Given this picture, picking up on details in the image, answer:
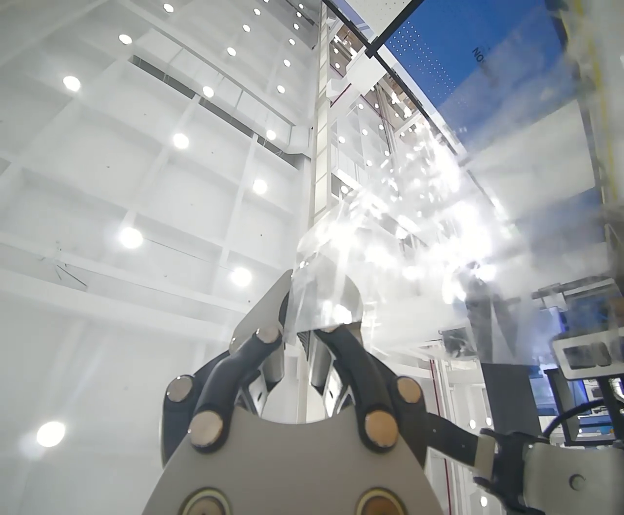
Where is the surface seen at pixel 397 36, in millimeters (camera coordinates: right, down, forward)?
(683, -1586, 1497)

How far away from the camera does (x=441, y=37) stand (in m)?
1.454

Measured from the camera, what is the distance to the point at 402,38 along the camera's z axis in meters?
1.501

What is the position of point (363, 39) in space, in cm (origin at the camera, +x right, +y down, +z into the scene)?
(46.3, -160.3, 155.3)

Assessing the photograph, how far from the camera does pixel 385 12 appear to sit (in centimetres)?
140.3

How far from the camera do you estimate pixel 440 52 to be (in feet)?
5.016

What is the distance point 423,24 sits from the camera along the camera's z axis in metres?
1.415

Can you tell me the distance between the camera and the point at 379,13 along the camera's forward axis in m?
1.413

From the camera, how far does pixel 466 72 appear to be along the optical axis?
1597 mm

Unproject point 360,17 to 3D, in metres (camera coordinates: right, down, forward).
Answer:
(0.421, -1.669, 1.448)

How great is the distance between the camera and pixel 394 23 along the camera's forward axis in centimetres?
143.7

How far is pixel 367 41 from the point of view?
156.3 centimetres
